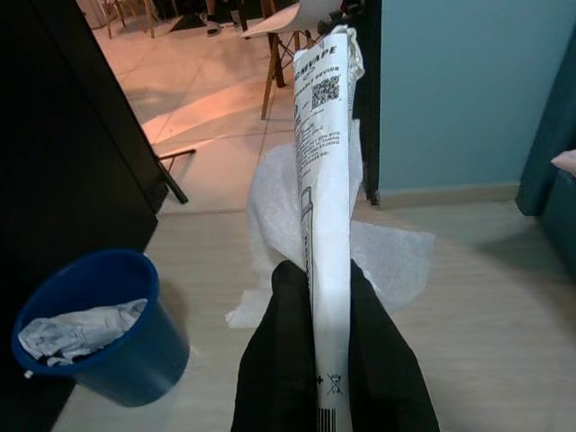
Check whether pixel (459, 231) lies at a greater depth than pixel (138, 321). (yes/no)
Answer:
Yes.
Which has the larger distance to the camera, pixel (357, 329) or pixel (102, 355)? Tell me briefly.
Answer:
In this photo, of pixel (357, 329) and pixel (102, 355), the more distant one is pixel (102, 355).
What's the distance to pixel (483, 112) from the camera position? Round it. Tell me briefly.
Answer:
Pixel (483, 112) is at a depth of 37 inches.
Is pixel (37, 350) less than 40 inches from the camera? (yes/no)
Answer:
Yes.
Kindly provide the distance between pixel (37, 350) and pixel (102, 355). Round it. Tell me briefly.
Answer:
The distance separating pixel (37, 350) and pixel (102, 355) is roughly 6 inches.
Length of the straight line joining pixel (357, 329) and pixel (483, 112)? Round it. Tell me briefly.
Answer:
The Euclidean distance from pixel (357, 329) to pixel (483, 112) measures 40 inches.
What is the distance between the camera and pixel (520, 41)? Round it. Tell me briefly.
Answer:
The range from the camera to pixel (520, 41) is 32 inches.
